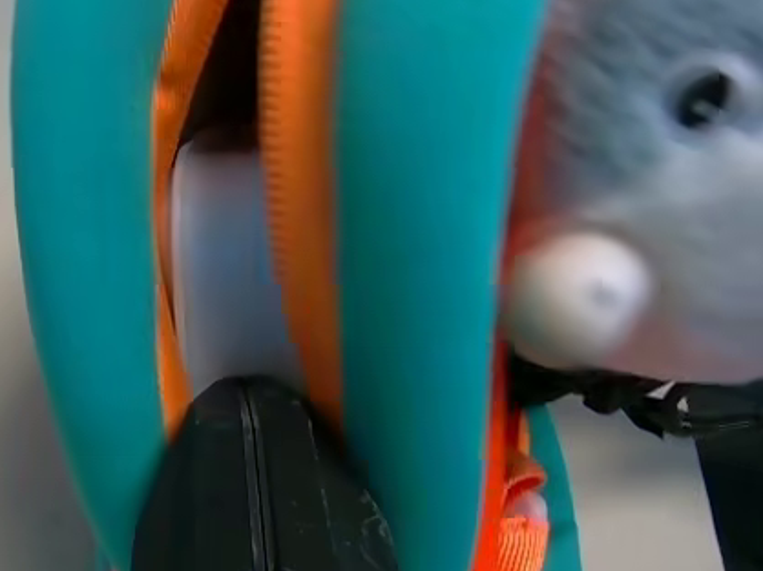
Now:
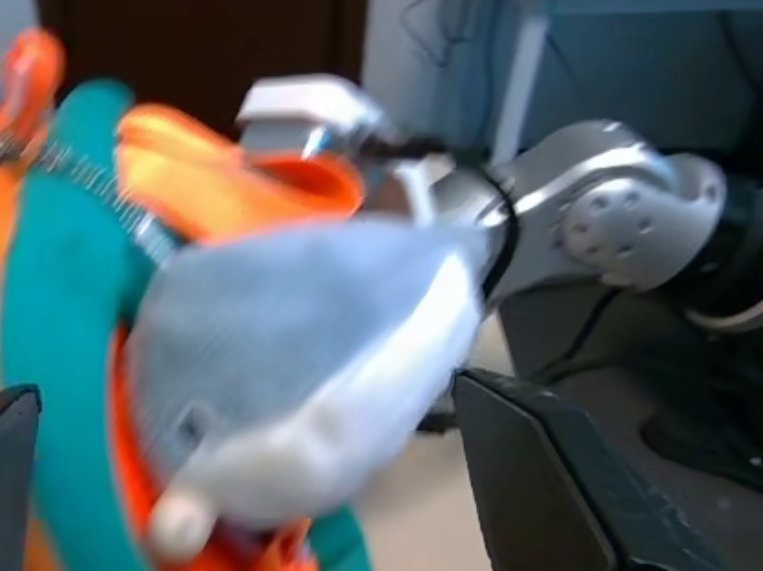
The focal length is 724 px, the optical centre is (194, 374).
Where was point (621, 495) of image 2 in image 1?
on the gripper
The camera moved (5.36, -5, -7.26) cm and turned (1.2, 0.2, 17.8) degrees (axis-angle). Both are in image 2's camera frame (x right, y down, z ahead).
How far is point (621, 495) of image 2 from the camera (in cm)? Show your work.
Same point in image 1: it moves with the camera, so can't triangulate
Depth by eye ≈ 8.1 cm
